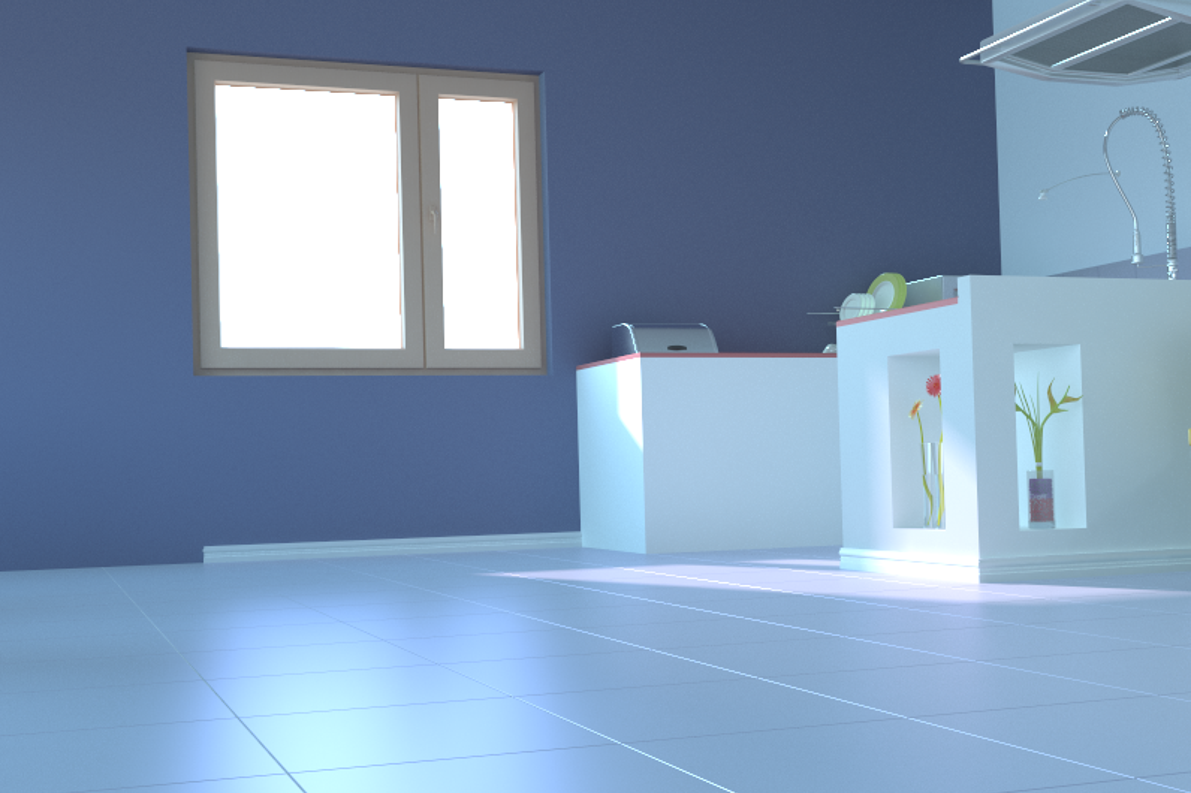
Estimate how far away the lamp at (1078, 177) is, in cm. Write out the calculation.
Endpoints: (1037, 197), (1110, 171)
Actual span ≈ 31.4 cm
Span in pixels = √((1110 - 1037)² + (197 - 171)²) = 77 px
Focal length ≈ 1330 px
Depth = focal length × actual span / span in pixels = 1330 × 31.4 / 77 = 542.4 cm
